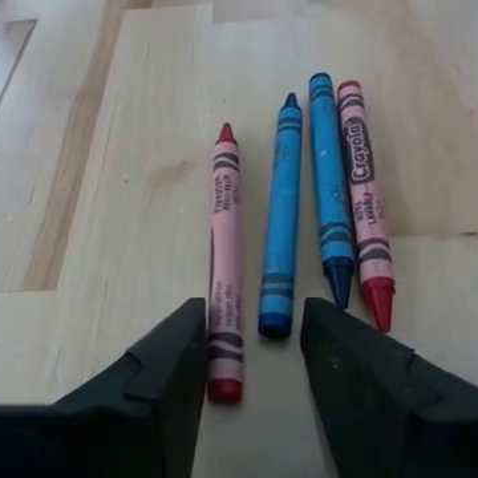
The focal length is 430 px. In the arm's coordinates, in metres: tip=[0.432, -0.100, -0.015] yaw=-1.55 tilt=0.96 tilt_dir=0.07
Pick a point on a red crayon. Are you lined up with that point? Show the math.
Red crayon: at (223, 258)
Where the gripper would land, going straight down: (258, 317)
Gap right in the image ≈ -0.009 m
Gap up in the image ≈ 0.017 m
Image right, in the arm's axes = (cos(yaw), sin(yaw)) = (cos(-1.55), sin(-1.55)) = (0.021, -1.000)
Image up, in the arm's axes = (-sin(yaw), cos(yaw)) = (1.000, 0.021)
Move = gap right × image right + gap up × image up = -0.009 × (0.021, -1.000) + 0.017 × (1.000, 0.021) = (0.017, 0.009) m
Target = tip + move = (0.432, -0.100) + (0.017, 0.009) = (0.449, -0.091) m
Length of the move = √(0.017² + 0.009²) = 0.019 m
Lined up (within 0.02 m)? 0.019 < 0.02, so yes
